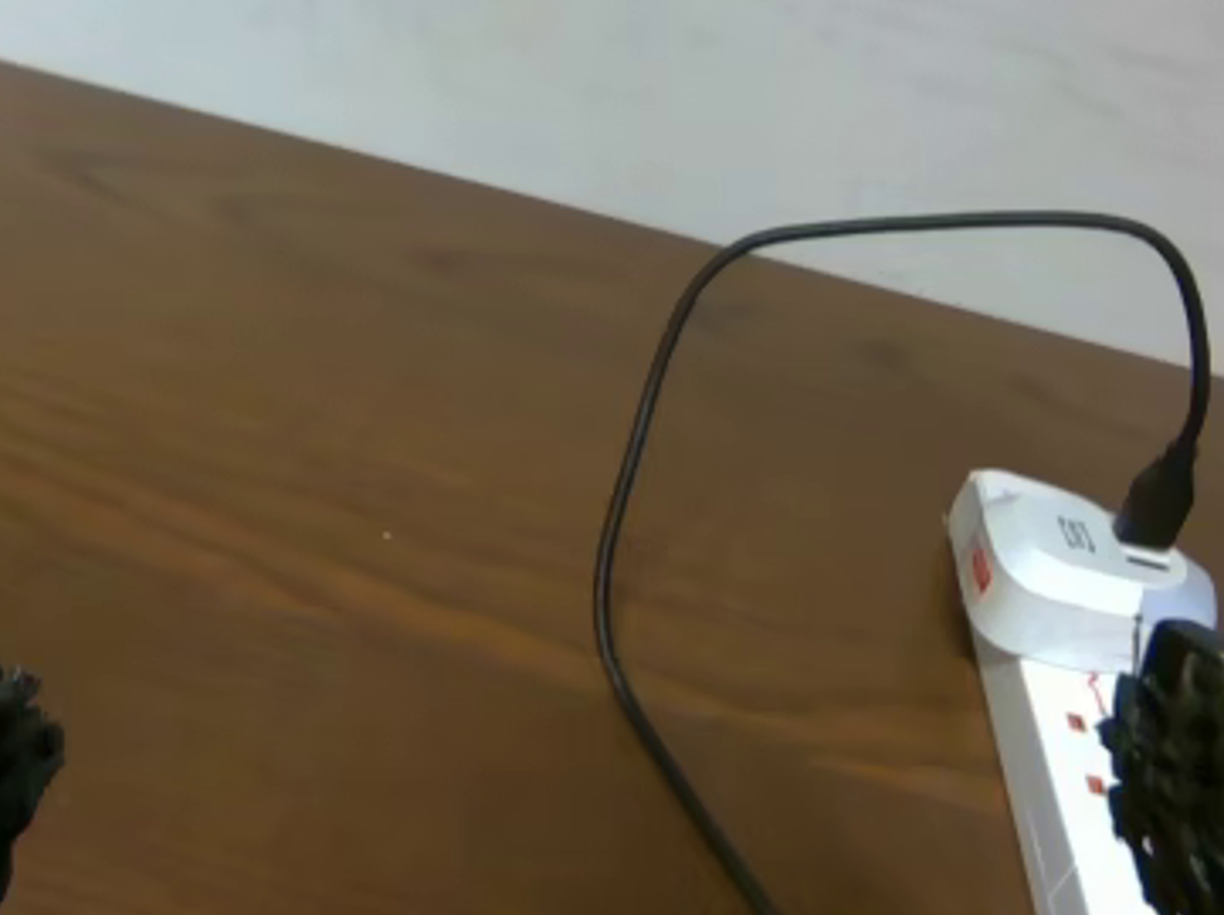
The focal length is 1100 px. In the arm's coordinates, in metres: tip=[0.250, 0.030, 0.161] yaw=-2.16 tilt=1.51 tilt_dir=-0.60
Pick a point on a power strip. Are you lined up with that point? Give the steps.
Power strip: pixel (1069, 886)
Going straight down, the gripper lands: below the image
Error right in the image ≈ 0.162 m
Error up in the image ≈ 0.114 m
Image right, in the arm's axes = (cos(yaw), sin(yaw)) = (cos(-2.16), sin(-2.16)) = (-0.556, -0.831)
Image up, in the arm's axes = (-sin(yaw), cos(yaw)) = (0.831, -0.556)
Move = error right · image right + error up · image up = 0.162 · (-0.556, -0.831) + 0.114 · (0.831, -0.556) = (0.005, -0.198) m
New position = tip + move = (0.250, 0.030) + (0.005, -0.198) = (0.255, -0.168) m
Distance to move = √(0.005² + (-0.198)²) = 0.198 m
Lined up (within 0.02 m)? 0.198 ≥ 0.02, so no
